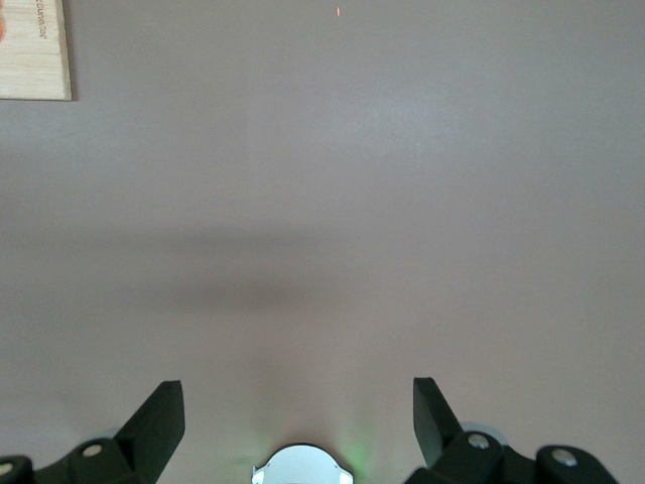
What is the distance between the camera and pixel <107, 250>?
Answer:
0.657 m
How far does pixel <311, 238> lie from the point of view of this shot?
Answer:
0.645 m
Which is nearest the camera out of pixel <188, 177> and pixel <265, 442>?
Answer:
Pixel <188, 177>
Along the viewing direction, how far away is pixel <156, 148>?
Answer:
0.621 m
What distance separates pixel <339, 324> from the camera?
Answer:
0.675 m
